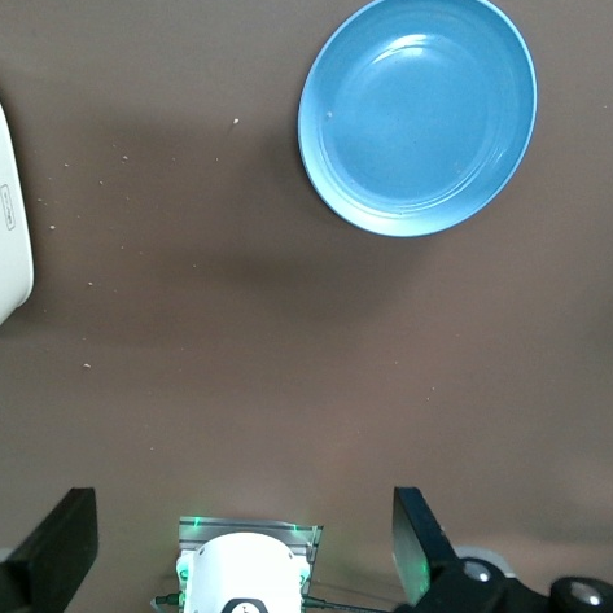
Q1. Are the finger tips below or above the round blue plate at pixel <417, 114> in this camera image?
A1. Below.

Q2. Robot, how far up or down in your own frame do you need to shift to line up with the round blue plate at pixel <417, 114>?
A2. 8.0 inches up.

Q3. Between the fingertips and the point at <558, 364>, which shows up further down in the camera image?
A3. The fingertips.

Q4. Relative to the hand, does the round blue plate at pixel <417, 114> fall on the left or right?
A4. Right.

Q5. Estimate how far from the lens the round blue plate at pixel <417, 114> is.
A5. Approximately 16.9 inches.

